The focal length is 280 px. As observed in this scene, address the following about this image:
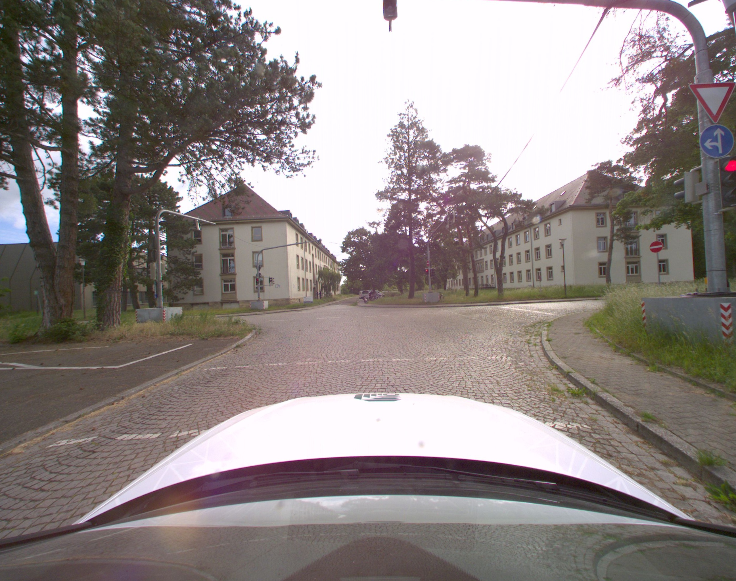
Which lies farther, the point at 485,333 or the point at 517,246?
the point at 517,246

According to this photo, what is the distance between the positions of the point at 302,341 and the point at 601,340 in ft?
27.2

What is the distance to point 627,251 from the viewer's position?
38.5m

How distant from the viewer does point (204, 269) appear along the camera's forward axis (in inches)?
1494

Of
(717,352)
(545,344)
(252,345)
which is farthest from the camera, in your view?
(252,345)

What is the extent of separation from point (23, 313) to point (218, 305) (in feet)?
73.1

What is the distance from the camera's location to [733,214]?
47.4ft

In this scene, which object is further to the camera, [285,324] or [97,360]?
[285,324]

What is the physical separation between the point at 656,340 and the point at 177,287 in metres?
38.5

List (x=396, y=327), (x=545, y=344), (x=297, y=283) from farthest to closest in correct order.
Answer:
(x=297, y=283), (x=396, y=327), (x=545, y=344)

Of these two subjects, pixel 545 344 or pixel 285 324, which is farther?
pixel 285 324

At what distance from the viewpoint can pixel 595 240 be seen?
38488 mm

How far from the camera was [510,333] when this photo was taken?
9111mm

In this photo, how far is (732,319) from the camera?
424 centimetres

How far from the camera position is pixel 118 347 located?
8.66 m

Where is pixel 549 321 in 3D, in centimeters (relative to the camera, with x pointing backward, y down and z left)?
(-1076, 126, -690)

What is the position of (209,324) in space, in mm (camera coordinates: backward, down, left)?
(-12895, 1664, 7646)

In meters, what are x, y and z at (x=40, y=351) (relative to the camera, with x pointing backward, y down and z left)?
(-8.34, 1.87, 10.07)

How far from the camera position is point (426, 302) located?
2655 cm

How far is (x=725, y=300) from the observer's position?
14.4 ft

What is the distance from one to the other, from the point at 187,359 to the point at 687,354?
9.95 m

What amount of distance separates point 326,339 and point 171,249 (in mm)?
30982

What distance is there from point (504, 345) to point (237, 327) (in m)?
10.2
